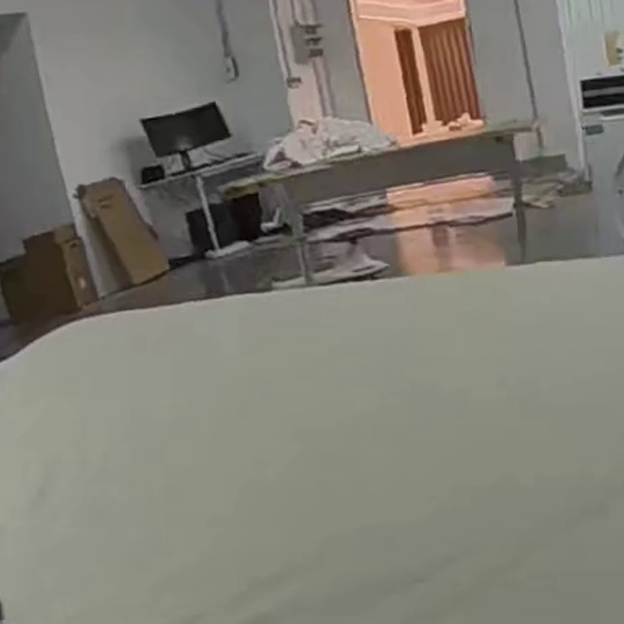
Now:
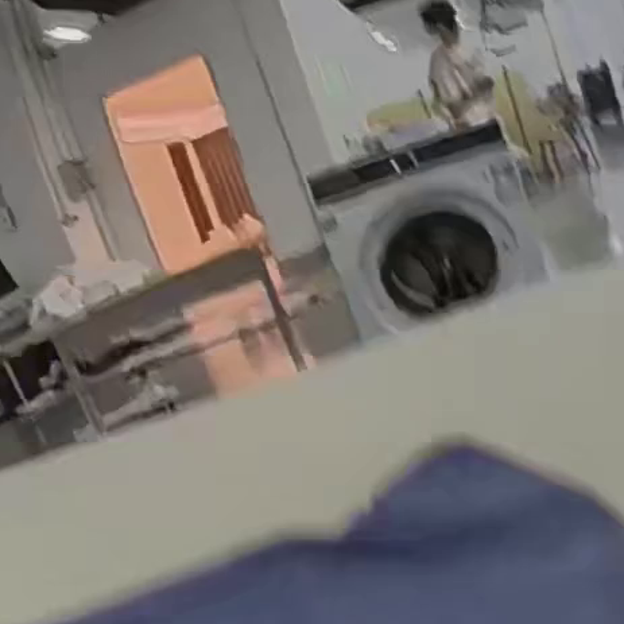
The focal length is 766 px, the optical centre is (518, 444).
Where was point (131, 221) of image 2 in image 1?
[353, 95]
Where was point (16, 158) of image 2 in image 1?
[250, 11]
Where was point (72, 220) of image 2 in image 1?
[295, 82]
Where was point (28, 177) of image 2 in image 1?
[259, 32]
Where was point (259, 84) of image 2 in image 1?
out of view
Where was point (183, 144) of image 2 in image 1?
[411, 32]
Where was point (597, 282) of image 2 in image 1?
out of view
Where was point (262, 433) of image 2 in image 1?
[569, 307]
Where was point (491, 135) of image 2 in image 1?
out of view
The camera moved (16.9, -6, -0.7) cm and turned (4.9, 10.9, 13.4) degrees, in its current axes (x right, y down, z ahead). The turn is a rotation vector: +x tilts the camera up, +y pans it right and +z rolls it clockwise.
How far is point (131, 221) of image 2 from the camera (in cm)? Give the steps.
Match in image 1: (353, 95)
Lens distortion: too large to triangulate
Depth ≈ 665.0 cm
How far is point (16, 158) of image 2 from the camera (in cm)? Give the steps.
Match in image 1: (250, 11)
Lens distortion: too large to triangulate
Depth ≈ 566.0 cm
